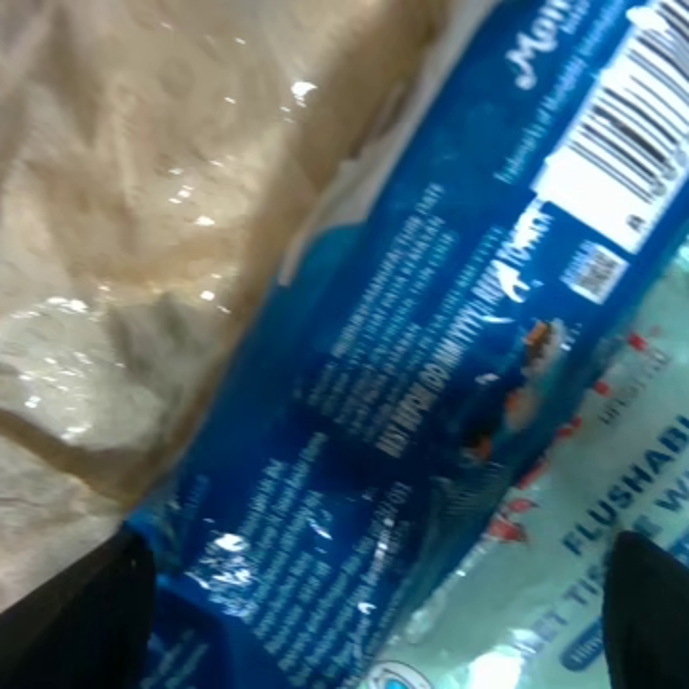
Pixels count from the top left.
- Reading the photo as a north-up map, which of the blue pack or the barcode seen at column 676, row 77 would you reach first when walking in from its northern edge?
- The barcode
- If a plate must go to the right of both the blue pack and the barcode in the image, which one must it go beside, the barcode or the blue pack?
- The barcode
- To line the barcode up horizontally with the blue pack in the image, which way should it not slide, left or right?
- Right
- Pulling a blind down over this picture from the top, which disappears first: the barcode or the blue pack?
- The barcode
